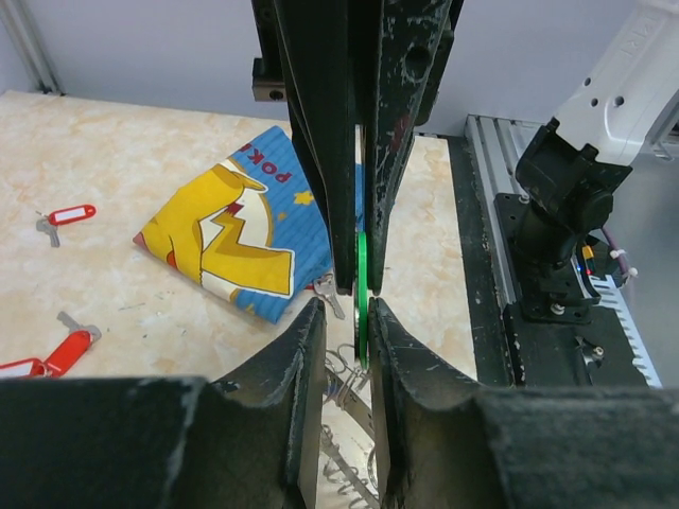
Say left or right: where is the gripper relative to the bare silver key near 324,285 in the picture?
Right.
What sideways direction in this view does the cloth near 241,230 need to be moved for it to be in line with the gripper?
Right.
